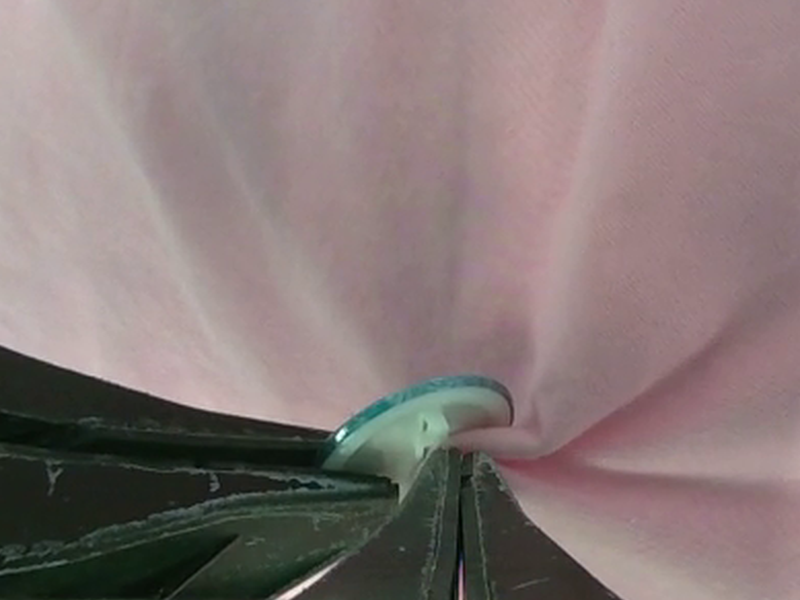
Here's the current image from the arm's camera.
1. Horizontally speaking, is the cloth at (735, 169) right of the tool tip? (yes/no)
yes
